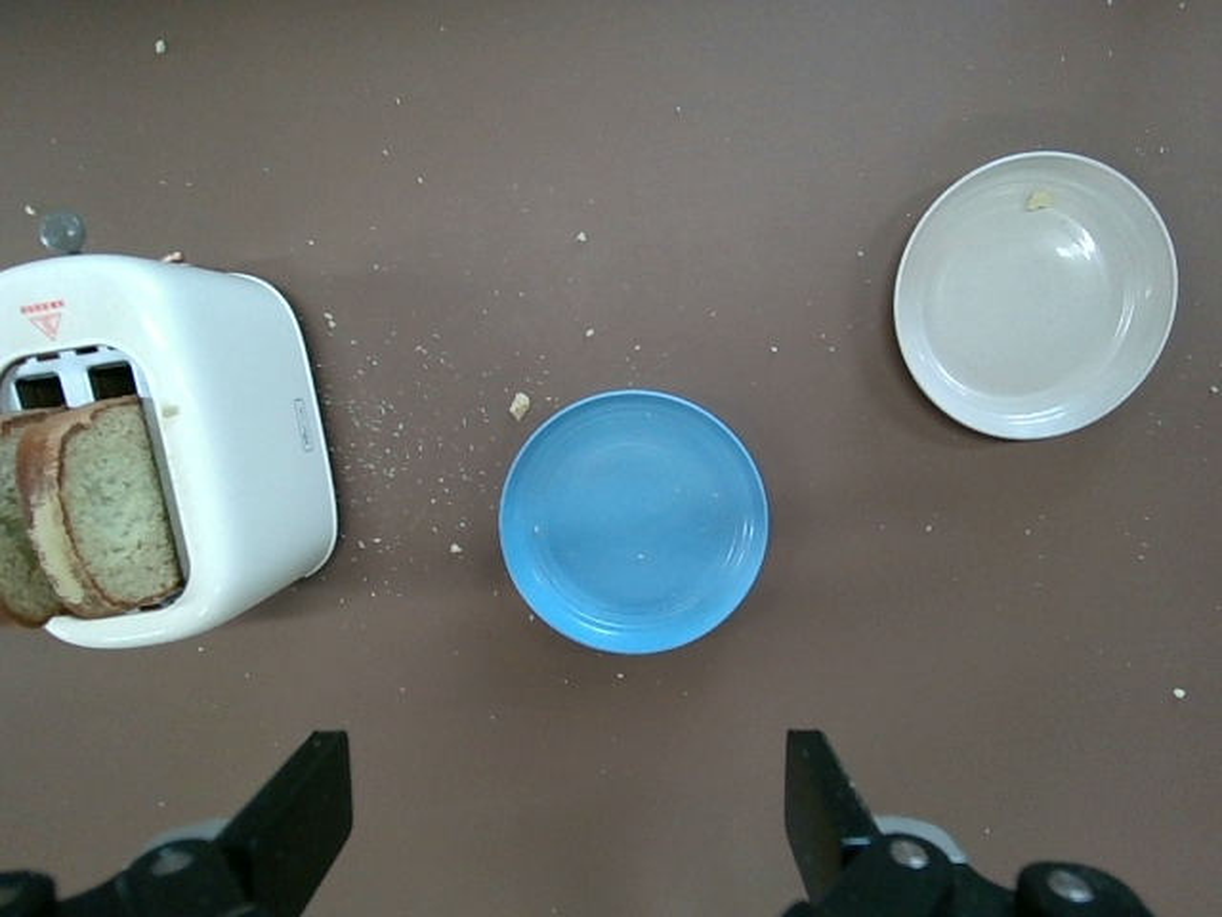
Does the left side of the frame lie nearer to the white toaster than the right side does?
yes
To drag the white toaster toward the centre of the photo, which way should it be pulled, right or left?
right
